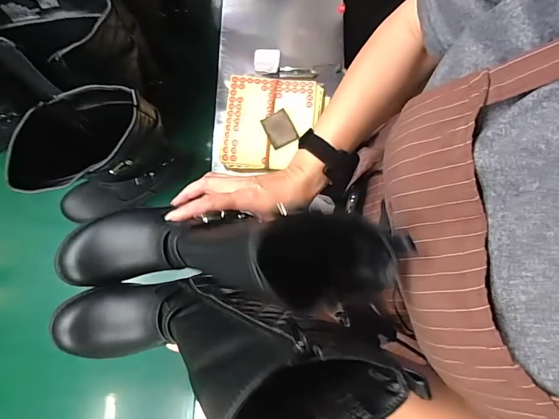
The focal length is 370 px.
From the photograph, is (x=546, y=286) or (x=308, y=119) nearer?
(x=546, y=286)

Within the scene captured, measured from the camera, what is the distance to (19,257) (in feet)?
2.360

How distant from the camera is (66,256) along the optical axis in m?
0.371

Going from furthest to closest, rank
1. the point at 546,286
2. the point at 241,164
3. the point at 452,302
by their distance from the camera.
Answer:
the point at 241,164 → the point at 452,302 → the point at 546,286

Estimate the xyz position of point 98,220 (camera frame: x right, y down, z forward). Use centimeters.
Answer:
(-19.3, 1.1, 39.0)

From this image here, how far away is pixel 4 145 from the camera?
0.655 meters

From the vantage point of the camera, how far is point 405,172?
270 mm

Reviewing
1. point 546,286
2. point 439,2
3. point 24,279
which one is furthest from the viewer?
point 24,279

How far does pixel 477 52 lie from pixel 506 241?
132mm

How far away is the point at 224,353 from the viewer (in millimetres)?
237

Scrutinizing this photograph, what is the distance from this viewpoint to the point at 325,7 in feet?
2.899

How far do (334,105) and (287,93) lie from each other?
0.878 ft

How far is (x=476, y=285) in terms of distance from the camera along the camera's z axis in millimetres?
223

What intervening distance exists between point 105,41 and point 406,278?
1.401 feet

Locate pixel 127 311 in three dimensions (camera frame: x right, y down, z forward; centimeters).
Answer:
(-15.6, 10.5, 37.5)

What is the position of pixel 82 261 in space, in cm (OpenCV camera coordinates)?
(-20.0, 5.3, 37.1)

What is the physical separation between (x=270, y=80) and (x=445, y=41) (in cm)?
39.7

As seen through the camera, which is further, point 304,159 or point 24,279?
point 24,279

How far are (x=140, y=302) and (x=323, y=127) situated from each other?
0.931 ft

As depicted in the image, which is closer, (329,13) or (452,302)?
(452,302)

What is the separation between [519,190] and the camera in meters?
0.218

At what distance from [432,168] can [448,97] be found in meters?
0.053

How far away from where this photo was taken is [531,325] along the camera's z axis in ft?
0.693
